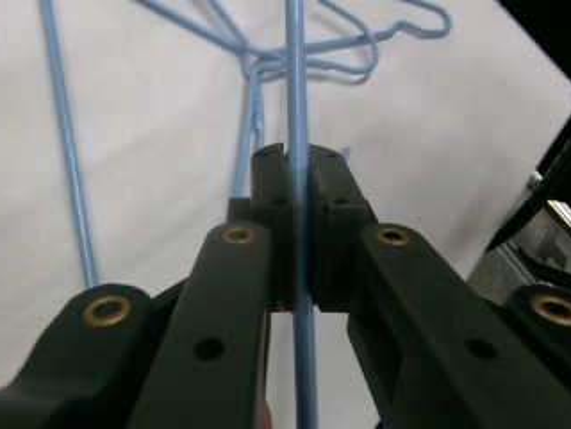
which of pixel 154,72 and pixel 541,156 does the camera see from farther away pixel 541,156
which of pixel 147,231 and pixel 416,138 does the camera see from farther away pixel 416,138
which of pixel 156,251 and pixel 514,193 does the camera see from farther away pixel 514,193
Kindly provide the distance between pixel 154,72 and pixel 541,156. Give it in cm. 31.8 centimeters
Please tell me the depth of pixel 163,134 as seen from the camera. Give it in cm. 18.4 centimeters
What distance separates pixel 147,231 from pixel 514,193, in cm? 26.9 centimeters
